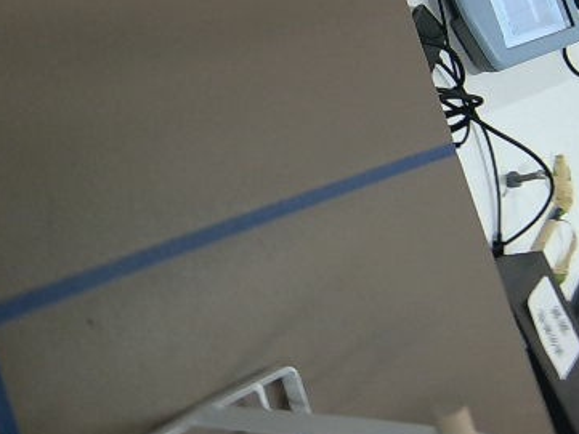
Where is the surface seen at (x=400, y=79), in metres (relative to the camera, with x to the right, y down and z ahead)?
(0.084, -0.106, 0.571)

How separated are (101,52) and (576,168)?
68.5cm

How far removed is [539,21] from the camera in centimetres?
87.0

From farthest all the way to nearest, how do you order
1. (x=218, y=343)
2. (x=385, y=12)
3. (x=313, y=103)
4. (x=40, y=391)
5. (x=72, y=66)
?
(x=385, y=12), (x=313, y=103), (x=218, y=343), (x=72, y=66), (x=40, y=391)

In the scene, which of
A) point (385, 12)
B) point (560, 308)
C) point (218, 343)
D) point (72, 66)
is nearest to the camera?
point (72, 66)

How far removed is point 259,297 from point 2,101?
188 mm

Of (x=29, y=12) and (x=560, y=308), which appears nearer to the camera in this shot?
(x=29, y=12)

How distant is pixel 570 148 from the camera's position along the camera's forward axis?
92.4cm

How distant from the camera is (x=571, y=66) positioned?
3.173 feet

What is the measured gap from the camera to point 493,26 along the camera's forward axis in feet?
2.629

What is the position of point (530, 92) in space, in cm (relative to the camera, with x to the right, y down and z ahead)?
(27.9, -14.7, 88.9)

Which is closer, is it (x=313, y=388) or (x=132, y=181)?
(x=132, y=181)

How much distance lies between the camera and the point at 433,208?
57.2 centimetres

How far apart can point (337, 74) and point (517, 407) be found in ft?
0.948

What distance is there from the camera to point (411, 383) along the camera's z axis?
0.526 metres

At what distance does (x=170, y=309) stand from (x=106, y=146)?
96mm

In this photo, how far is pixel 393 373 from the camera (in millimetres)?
516

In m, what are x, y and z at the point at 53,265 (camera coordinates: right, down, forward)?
(-0.119, 0.025, 0.368)

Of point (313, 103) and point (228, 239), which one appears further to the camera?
point (313, 103)

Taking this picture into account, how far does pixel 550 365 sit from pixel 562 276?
0.171 meters

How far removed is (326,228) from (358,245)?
0.030m

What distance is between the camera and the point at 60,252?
37.1cm

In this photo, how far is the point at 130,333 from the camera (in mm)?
391
